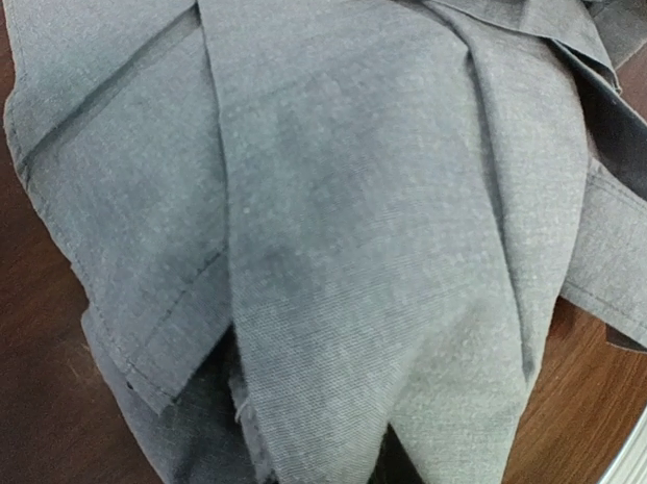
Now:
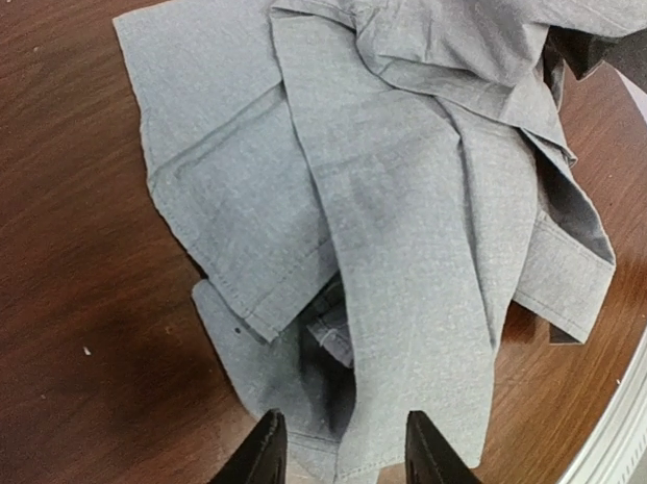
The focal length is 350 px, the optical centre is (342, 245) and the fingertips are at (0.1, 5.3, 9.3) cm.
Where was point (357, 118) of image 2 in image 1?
[307, 33]
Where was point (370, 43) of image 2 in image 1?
out of view
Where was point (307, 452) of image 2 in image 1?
out of view
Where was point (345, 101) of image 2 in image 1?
[291, 14]
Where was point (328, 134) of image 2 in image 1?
[257, 57]
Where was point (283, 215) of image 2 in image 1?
[168, 202]
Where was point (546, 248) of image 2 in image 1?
[605, 215]
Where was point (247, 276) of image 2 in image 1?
[122, 308]
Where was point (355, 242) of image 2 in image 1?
[268, 245]
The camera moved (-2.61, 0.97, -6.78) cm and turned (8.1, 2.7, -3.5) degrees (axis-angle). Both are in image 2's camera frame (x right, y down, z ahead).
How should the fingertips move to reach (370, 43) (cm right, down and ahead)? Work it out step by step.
Match in image 1: out of view, so can't triangulate
Depth by eye: about 19.1 cm
Right of the camera: about 1.7 cm
Down from the camera: about -12.5 cm
From the fingertips = (right, down, depth) - fingertips = (1.7, -12.5, 19.1) - (0.1, 5.3, 9.3) = (1.6, -17.8, 9.8) cm
Would the fingertips close on that exact spot? no
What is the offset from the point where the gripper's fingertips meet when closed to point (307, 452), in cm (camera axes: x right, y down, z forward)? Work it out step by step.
Match in image 1: out of view, so can't triangulate
Depth by eye: about 13.5 cm
Right of the camera: about -1.5 cm
Down from the camera: about 9.0 cm
From the fingertips = (right, down, depth) - fingertips = (-1.5, 9.0, 13.5) - (0.1, 5.3, 9.3) = (-1.6, 3.7, 4.2) cm
Would the fingertips close on that exact spot? no
